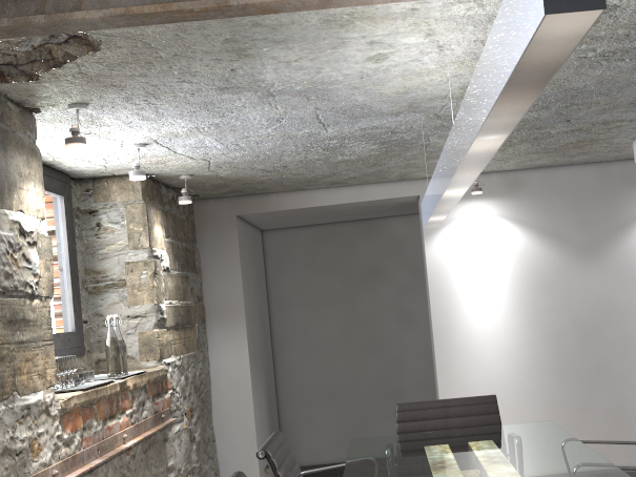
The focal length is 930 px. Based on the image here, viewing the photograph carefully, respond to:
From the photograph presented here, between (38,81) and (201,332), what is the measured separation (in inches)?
132

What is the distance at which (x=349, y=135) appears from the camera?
4.63 meters

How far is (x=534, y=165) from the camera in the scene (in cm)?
633

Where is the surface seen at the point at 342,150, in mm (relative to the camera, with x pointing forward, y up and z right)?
(5074, 473, 133)

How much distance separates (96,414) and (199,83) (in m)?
1.48

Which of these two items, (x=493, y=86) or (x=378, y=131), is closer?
(x=493, y=86)

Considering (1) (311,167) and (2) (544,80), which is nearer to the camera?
(2) (544,80)

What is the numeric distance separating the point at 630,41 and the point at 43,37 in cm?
195

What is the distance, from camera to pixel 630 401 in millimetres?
6311

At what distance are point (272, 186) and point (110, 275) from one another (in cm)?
144

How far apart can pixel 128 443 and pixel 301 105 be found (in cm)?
169

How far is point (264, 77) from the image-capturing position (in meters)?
3.37

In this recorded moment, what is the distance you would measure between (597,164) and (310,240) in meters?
2.55

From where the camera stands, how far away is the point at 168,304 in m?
5.47

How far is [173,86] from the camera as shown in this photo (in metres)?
3.41

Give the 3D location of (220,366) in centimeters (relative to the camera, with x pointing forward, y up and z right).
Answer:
(652, -89, -68)

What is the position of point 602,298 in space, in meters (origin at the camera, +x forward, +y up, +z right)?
(6.37, -0.42, 1.99)

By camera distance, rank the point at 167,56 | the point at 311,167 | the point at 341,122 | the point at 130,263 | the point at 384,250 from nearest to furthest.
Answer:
the point at 167,56 → the point at 341,122 → the point at 130,263 → the point at 311,167 → the point at 384,250

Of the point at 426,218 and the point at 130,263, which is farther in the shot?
the point at 130,263

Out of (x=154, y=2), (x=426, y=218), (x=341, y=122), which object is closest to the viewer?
(x=154, y=2)

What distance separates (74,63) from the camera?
3.02 metres

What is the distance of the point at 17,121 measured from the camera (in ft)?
11.3

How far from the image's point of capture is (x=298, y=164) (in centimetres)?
543
